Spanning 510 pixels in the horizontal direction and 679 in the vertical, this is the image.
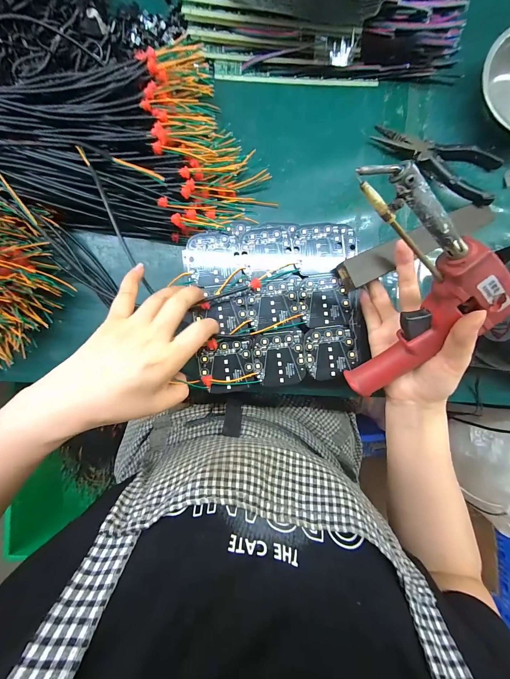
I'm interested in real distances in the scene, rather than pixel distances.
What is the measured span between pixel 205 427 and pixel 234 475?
0.160 metres

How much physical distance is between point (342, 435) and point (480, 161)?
15.92 inches

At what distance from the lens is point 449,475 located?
0.286 metres

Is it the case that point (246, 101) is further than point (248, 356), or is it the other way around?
point (246, 101)

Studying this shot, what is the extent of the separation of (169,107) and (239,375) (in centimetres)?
29.7

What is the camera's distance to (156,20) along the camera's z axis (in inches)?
12.50

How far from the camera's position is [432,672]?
154 millimetres

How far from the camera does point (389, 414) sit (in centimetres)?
30.3

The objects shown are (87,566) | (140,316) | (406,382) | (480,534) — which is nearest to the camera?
(87,566)

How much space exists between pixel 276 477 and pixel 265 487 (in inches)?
0.55

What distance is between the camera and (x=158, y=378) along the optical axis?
0.231 meters

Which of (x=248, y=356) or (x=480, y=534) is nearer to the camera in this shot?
(x=248, y=356)

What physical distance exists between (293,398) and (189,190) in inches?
12.19

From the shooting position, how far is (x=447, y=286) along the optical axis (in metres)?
0.203

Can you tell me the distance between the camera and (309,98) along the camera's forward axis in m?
0.341

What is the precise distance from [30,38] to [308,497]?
0.532m

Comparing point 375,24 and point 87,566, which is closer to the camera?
point 87,566

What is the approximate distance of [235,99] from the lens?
1.095 feet

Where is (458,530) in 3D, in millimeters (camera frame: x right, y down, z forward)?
(206, 194, 282)

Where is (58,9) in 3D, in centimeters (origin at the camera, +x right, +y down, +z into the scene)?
(-20.3, -34.1, 29.2)

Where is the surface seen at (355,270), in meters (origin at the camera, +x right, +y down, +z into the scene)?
(0.099, -0.068, 0.276)

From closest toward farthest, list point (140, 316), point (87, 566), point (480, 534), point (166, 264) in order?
point (87, 566) → point (140, 316) → point (166, 264) → point (480, 534)

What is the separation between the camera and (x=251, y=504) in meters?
0.201
